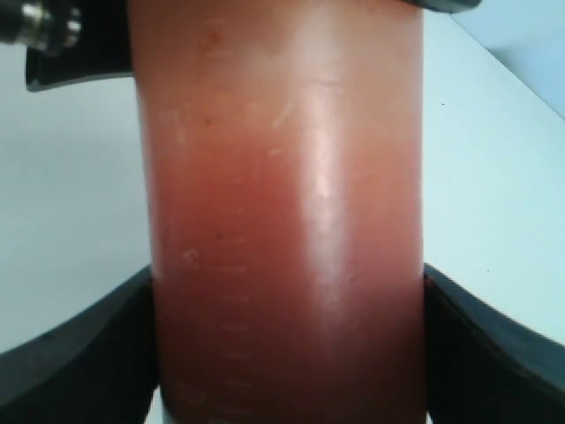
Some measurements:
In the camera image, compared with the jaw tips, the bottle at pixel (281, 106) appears higher.
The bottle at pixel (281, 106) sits 69 mm from the gripper's fingertips.
